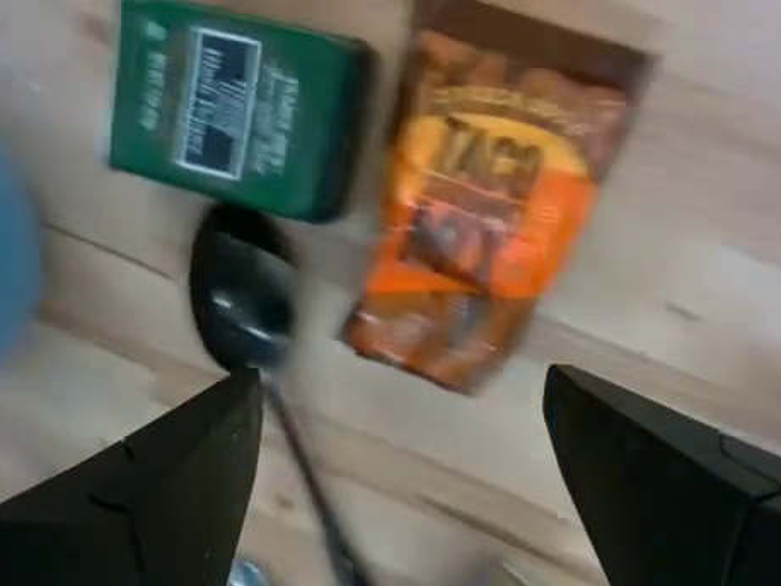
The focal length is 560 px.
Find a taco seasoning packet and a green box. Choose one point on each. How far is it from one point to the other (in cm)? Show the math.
Taco seasoning packet: at (491, 217), depth ≈ 17.8 cm
Green box: at (236, 104), depth ≈ 17.7 cm
Difference in the image plane ≈ 8.9 cm
Depth difference = 17.8 - 17.7 = 0.1 cm
Straight-line distance = √(difference in the image plane² + depth difference²) = √(8.9² + 0.1²) = 8.9 cm
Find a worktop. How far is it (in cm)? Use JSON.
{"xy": [776, 256], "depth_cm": 18.1}
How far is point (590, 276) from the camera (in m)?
0.195
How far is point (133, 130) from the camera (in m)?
0.185
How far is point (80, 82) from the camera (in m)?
0.219
